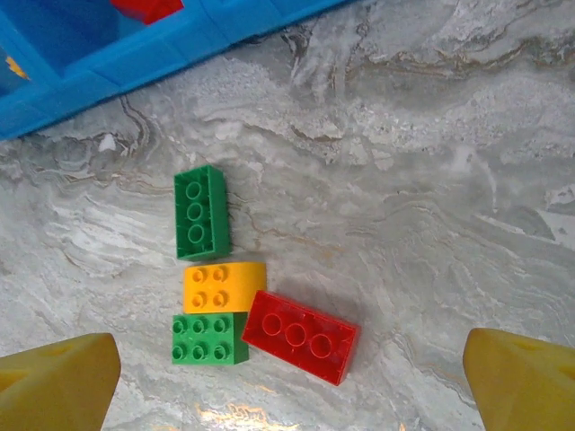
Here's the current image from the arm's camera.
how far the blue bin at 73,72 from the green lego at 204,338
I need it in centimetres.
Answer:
23.7 cm
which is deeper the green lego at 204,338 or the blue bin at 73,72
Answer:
The blue bin
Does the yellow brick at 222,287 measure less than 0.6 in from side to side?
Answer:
No
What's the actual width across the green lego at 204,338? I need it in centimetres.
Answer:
3.1 cm
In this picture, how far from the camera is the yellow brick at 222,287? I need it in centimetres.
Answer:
22.9 cm
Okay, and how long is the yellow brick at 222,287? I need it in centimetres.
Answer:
5.6 cm
